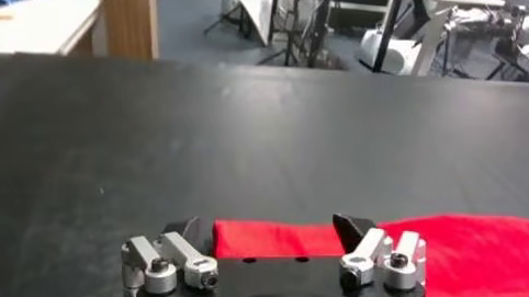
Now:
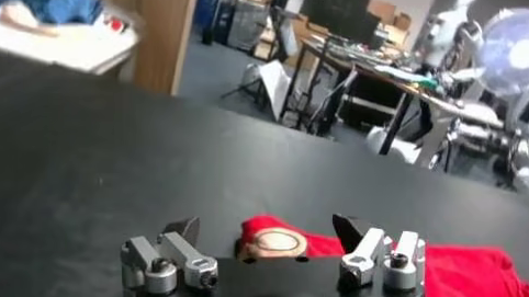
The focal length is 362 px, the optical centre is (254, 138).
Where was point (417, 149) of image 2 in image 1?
[416, 47]
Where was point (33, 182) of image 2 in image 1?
[29, 210]
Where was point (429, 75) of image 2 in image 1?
out of view
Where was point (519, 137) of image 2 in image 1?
[523, 13]
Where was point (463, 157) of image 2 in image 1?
[462, 43]
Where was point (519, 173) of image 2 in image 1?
[524, 51]
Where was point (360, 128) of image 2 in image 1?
[353, 34]
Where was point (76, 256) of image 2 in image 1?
[96, 288]
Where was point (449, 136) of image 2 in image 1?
[447, 26]
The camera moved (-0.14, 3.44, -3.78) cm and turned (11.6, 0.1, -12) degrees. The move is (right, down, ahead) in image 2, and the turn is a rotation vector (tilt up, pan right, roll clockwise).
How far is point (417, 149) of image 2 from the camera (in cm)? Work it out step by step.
Same point in image 1: (416, 47)
Lens distortion: small
Corrected for the turn = (416, 47) rotated by (-11.6, -0.1, 12) degrees = (419, 156)
Parallax in y = 156 - 149 = 7 px, too small to triangulate
Depth by eye: about 272.9 cm
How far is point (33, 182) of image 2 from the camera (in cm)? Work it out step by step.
Same point in image 1: (29, 210)
Lens distortion: small
Corrected for the turn = (29, 210) rotated by (-11.6, -0.1, 12) degrees = (-1, 237)
Parallax in y = 237 - 182 = 55 px
Pixels from centre = 237 - 138 = 99 px
Depth = (focal length * move down - pixels from centre * move ahead) / parallax = (362 * 3.44 - 99 * (-3.78)) / 55 = (1245.28 - (-374.22)) / 55 = 1619.5 / 55 = 29.4 cm
